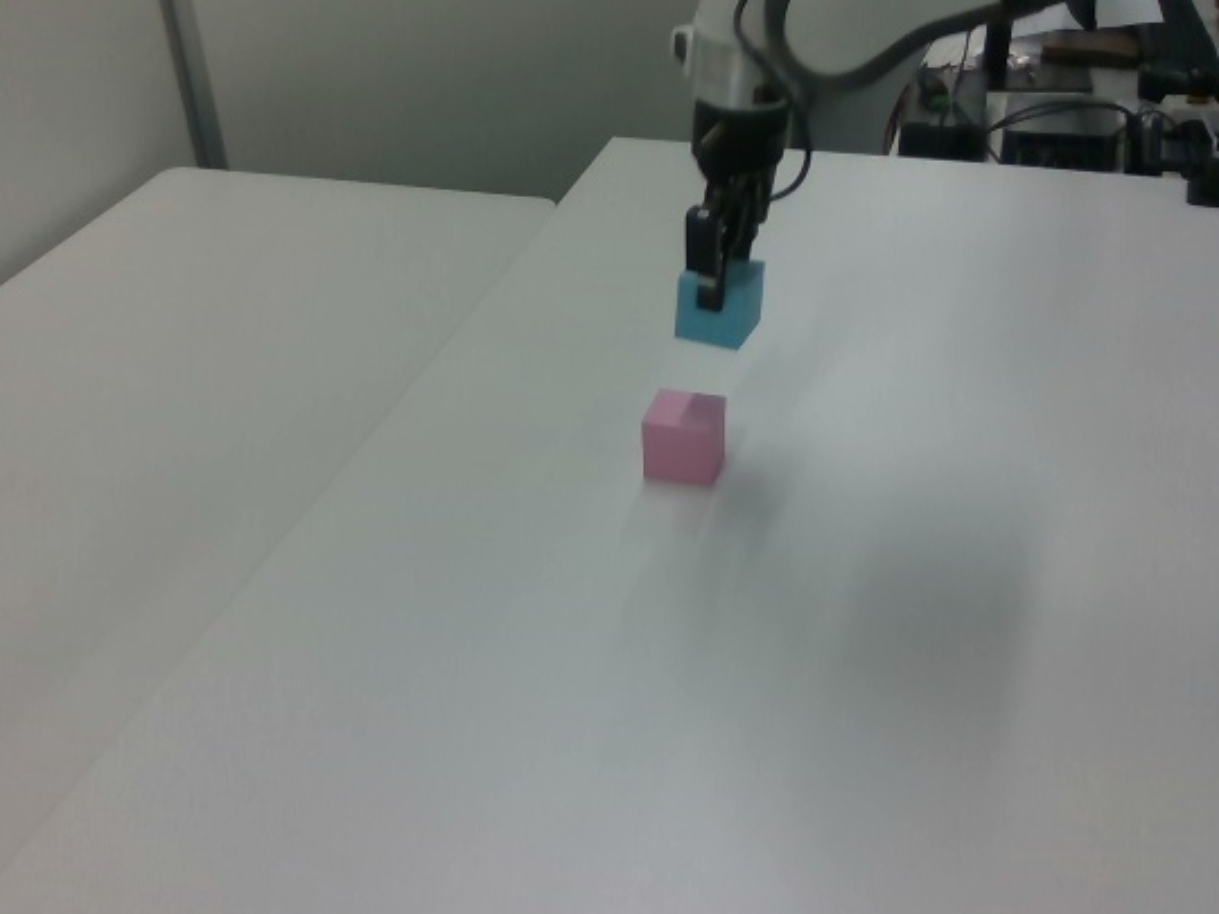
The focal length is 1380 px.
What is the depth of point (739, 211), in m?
1.120
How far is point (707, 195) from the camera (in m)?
1.105
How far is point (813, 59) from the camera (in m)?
0.916
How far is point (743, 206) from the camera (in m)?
1.118
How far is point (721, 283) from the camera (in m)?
1.155
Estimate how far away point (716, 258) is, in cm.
111.4
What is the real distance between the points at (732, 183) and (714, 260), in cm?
6.2
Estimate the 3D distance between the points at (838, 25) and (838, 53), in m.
0.018
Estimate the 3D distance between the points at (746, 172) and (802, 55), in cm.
17.4
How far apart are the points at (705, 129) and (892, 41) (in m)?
0.210
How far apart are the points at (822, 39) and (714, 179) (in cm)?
20.5
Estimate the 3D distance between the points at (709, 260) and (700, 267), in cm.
0.9
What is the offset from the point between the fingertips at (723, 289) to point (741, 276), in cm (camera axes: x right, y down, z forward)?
1.8, -1.4, 1.6
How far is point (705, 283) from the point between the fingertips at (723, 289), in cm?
4.8
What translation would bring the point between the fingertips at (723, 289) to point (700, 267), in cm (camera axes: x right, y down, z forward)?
-2.8, -0.7, -7.0
